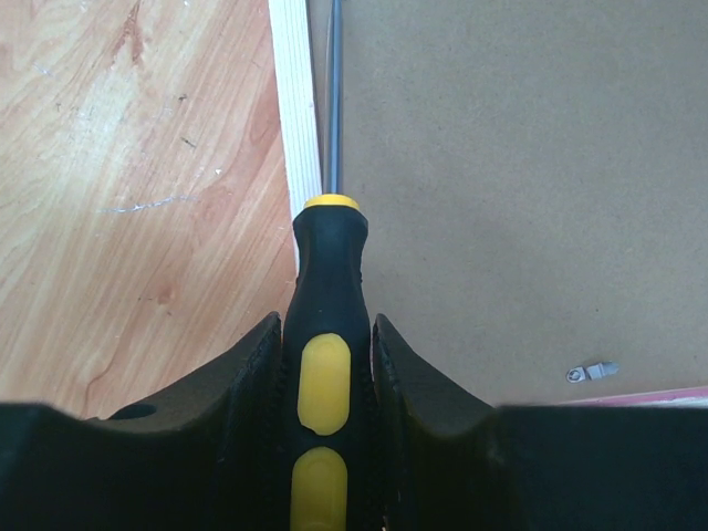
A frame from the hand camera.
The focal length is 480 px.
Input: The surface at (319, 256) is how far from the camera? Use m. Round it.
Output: 0.12 m
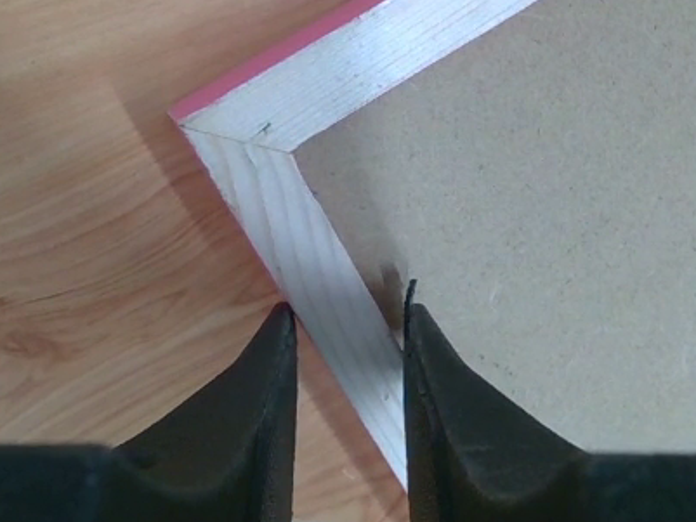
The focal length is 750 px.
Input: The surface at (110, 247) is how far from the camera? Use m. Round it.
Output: 0.14 m
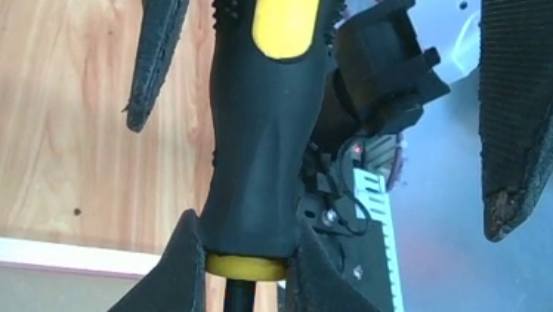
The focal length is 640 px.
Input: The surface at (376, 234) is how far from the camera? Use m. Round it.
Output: 0.57 m
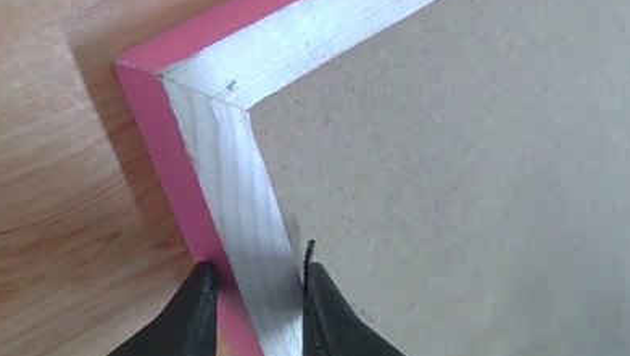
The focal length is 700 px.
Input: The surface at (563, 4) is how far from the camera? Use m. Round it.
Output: 0.20 m
